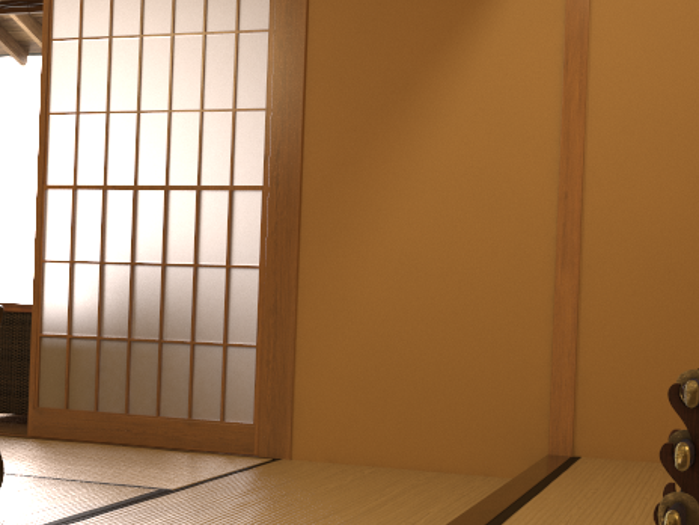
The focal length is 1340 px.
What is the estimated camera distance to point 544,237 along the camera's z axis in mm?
4680

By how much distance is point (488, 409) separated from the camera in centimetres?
471

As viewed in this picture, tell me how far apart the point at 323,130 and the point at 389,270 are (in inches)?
22.5

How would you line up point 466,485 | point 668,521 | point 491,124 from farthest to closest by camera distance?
point 491,124 → point 466,485 → point 668,521

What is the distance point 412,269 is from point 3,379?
6.43ft

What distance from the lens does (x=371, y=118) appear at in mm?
4867

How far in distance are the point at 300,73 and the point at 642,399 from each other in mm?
1667

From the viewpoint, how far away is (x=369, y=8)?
192 inches

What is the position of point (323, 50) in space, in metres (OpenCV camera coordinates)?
(-0.10, -0.77, 4.93)

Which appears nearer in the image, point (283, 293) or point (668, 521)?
point (668, 521)

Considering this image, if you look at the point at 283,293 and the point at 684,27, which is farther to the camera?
the point at 283,293

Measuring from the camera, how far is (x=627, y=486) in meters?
3.89

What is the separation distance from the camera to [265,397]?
4926 millimetres

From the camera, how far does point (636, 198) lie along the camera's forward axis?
460cm

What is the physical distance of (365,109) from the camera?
487 centimetres

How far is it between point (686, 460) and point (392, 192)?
106 inches

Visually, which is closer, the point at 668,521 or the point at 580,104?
the point at 668,521

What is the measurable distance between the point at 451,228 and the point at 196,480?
4.24 ft

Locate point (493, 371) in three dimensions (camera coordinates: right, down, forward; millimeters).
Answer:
(495, 381, 4713)

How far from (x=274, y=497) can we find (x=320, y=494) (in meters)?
0.18

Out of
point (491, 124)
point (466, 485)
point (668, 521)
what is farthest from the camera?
point (491, 124)

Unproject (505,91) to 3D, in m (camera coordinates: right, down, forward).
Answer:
(0.53, -0.59, 4.74)

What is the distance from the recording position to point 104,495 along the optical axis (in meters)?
3.81
